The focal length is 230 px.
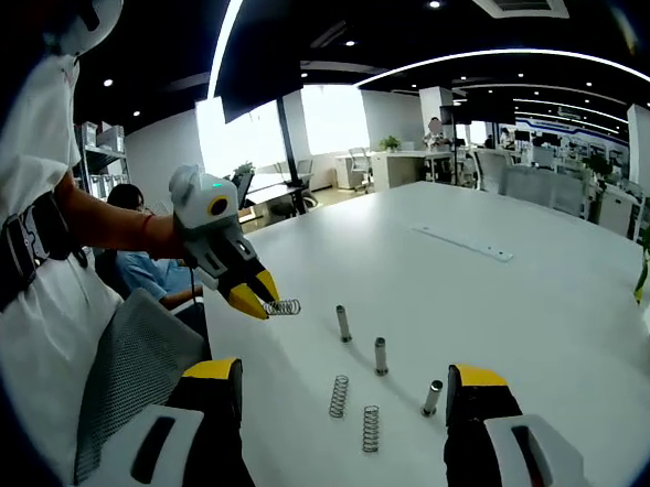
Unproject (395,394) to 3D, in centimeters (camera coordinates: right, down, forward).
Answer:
(7.8, 17.1, 21.5)

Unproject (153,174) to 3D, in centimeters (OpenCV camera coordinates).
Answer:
(-307.7, -127.1, 325.3)

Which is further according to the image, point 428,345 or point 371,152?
point 371,152

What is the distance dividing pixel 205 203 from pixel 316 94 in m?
5.149

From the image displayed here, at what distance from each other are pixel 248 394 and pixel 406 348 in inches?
8.53

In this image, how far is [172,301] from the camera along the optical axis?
774 millimetres

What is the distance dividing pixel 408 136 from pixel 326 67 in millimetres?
2920

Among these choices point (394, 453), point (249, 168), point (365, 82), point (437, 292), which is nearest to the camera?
point (394, 453)

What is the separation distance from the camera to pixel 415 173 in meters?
4.044

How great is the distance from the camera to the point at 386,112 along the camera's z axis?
504.0cm

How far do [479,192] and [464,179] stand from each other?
3.565 meters

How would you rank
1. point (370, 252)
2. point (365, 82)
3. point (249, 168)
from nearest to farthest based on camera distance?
1. point (370, 252)
2. point (249, 168)
3. point (365, 82)

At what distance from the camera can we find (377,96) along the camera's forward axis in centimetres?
482.1

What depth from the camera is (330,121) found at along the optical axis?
4600 mm

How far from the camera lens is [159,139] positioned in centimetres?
313.3

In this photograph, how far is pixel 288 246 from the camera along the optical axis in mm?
664

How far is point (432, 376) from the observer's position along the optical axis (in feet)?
0.739

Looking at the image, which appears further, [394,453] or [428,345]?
[428,345]

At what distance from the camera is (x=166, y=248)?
260 mm

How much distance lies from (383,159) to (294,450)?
4144mm

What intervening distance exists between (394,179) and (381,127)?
2.081 m

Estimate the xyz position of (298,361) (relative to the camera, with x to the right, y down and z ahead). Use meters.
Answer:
(-0.038, 0.160, 0.288)

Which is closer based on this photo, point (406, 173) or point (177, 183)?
point (177, 183)
